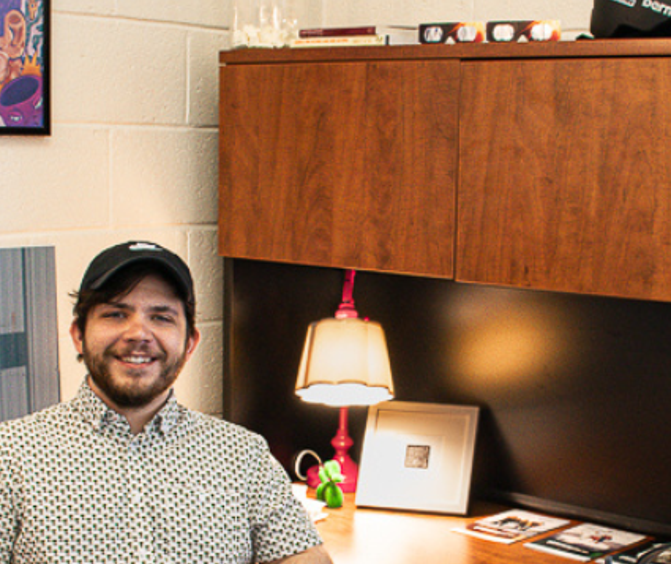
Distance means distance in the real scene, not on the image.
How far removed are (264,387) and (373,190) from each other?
0.66 m

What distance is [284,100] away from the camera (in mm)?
2900

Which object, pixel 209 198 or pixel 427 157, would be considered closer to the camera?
pixel 427 157

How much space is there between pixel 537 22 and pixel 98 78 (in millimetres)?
977

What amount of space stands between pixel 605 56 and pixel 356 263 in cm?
70

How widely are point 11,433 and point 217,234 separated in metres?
1.01

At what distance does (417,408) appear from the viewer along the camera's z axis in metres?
3.01

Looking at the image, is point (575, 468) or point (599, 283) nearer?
point (599, 283)

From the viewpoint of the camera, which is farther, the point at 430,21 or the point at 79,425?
the point at 430,21

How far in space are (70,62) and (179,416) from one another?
0.90 metres

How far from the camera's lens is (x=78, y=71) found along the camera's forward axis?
9.58ft

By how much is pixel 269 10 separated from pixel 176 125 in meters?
0.34

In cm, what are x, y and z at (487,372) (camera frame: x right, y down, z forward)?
(34, 20, 296)

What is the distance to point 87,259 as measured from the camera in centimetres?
296

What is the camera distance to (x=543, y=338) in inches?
112

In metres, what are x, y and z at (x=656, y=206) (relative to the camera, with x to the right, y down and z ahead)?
(0.55, -0.13, 2.31)

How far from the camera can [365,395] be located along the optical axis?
2.94 meters

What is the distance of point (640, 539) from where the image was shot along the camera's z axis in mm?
2668

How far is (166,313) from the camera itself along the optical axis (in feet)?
7.86

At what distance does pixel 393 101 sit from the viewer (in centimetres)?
270

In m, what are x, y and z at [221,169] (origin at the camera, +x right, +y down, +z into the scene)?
(-0.25, -0.25, 3.05)
